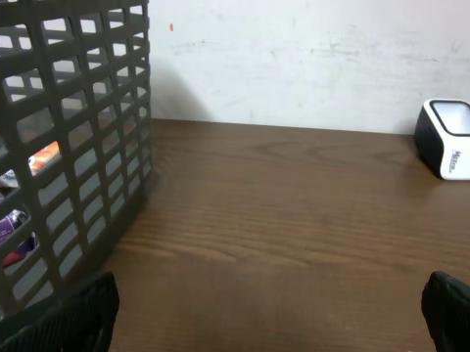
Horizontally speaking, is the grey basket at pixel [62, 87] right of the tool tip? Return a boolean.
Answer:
false
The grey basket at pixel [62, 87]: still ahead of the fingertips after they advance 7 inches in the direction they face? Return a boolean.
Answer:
false
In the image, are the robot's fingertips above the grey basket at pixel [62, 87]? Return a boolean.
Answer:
false
